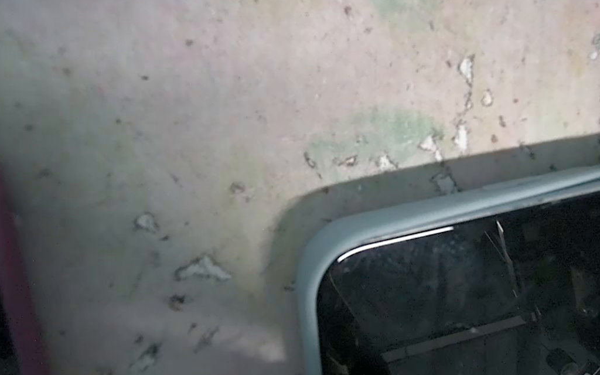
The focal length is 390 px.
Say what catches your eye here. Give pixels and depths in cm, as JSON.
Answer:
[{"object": "pale grey-blue phone case", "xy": [406, 217], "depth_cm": 8.4}, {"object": "purple case", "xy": [10, 253], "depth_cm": 6.9}]

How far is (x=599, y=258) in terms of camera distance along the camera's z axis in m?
0.097

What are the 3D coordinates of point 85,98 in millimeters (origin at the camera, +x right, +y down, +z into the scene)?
(-37, -15, 75)

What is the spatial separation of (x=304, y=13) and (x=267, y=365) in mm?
74

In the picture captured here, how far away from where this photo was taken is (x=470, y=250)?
87 mm

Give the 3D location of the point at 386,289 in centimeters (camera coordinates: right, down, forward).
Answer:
(1.9, 2.1, 8.5)

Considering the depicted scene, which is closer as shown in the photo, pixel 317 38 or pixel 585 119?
pixel 317 38

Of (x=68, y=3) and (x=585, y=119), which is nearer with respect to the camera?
(x=68, y=3)

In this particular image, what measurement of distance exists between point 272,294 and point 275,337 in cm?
1.0

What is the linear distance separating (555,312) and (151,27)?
0.114 meters

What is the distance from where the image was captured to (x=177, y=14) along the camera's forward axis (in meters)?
0.075

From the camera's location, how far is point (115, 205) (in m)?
0.080

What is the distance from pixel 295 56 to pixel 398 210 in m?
0.039

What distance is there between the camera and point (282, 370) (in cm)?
9.7

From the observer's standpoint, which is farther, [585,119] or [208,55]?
[585,119]

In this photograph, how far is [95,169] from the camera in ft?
0.254

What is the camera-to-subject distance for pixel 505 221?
0.288 feet

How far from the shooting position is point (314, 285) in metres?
0.082
